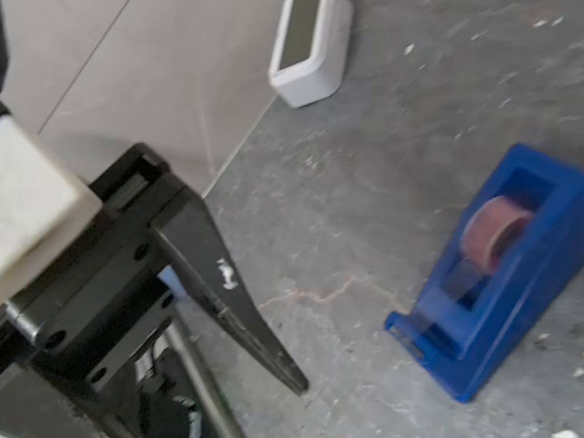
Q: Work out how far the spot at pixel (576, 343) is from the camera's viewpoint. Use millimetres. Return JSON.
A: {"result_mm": 298}
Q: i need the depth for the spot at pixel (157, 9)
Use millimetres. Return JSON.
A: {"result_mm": 634}
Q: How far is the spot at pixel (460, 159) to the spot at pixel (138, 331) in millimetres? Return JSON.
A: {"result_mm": 317}
